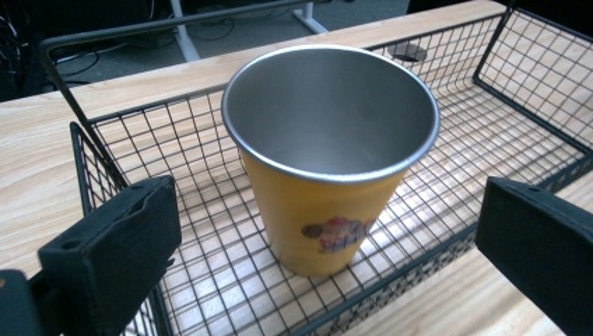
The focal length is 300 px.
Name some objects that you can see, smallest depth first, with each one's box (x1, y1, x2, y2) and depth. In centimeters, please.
1. yellow metal cup: [222, 45, 439, 276], 18.0 cm
2. black wire basket: [73, 10, 593, 335], 33.2 cm

